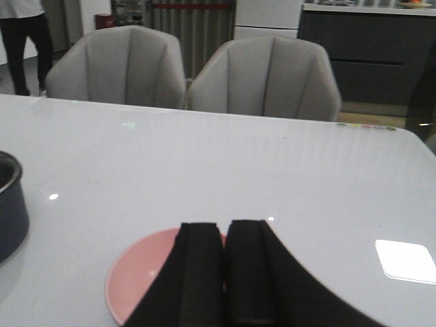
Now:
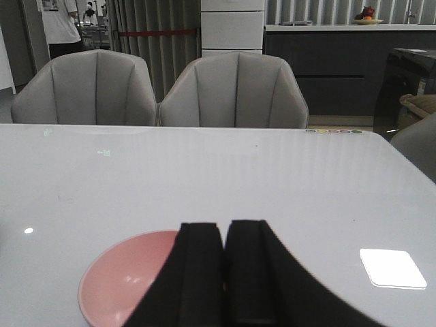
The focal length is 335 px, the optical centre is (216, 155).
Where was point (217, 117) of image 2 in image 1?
[246, 102]
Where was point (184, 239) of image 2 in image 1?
on the gripper
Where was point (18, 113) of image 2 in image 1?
[51, 85]
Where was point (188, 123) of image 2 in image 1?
[215, 106]
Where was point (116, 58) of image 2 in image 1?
[149, 35]
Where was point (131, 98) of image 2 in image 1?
[161, 77]
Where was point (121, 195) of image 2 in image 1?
[147, 180]
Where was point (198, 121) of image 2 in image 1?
[226, 105]
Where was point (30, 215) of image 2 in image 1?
[61, 194]
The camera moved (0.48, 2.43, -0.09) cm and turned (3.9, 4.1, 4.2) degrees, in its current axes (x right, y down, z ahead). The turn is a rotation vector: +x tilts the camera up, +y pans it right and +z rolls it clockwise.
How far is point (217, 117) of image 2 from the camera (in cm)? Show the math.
Match in image 1: (246, 102)
Lens distortion: small
Without the rotation = (246, 102) rotated by (-3.9, -4.1, -4.2) degrees = (219, 124)
Parallax in y = 124 − 117 = 7 px, too small to triangulate
Depth by eye ≈ 116.8 cm
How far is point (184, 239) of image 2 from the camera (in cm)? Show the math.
Match in image 1: it moves with the camera, so can't triangulate
Depth by eye ≈ 9.9 cm
